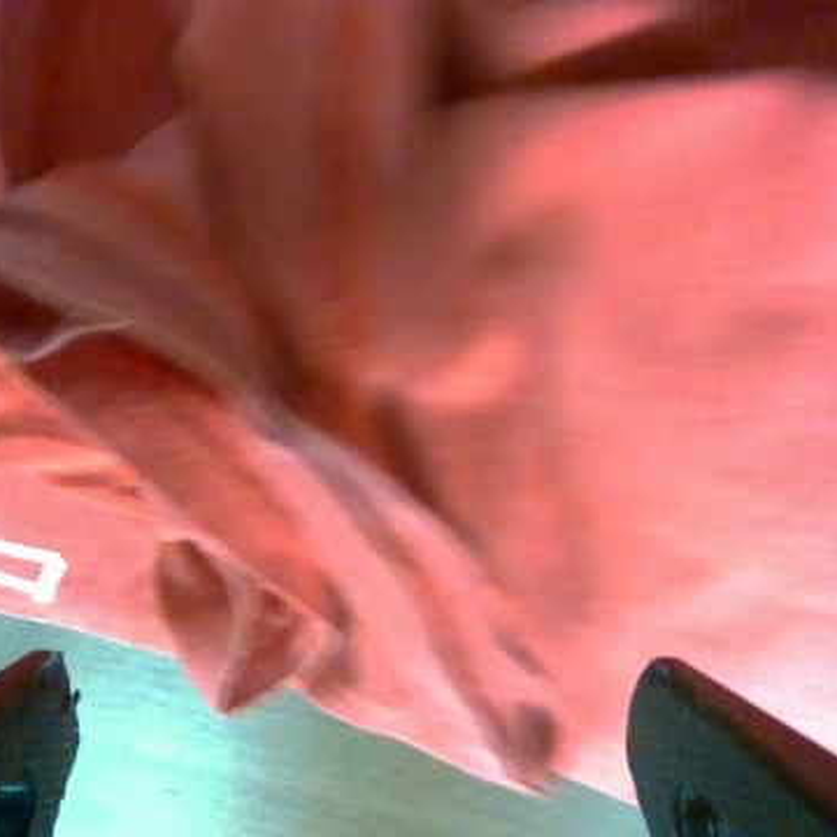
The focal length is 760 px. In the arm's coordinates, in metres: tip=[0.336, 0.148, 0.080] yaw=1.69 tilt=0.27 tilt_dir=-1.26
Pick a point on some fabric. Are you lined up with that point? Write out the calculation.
Fabric: pixel (561, 305)
Spot straight below the gripper: (451, 406)
Gap right in the picture ≈ 0.021 m
Gap up in the picture ≈ 0.025 m
Picture right, in the arm's axes = (cos(yaw), sin(yaw)) = (cos(1.69), sin(1.69)) = (-0.119, 0.993)
Picture up, in the arm's axes = (-sin(yaw), cos(yaw)) = (-0.993, -0.119)
Move = gap right × picture right + gap up × picture up = 0.021 × (-0.119, 0.993) + 0.025 × (-0.993, -0.119) = (-0.027, 0.018) m
Target = tip + move = (0.336, 0.148) + (-0.027, 0.018) = (0.309, 0.166) m
Length of the move = √((-0.027)² + 0.018²) = 0.032 m
Lined up (within 0.02 m)? 0.032 ≥ 0.02, so no
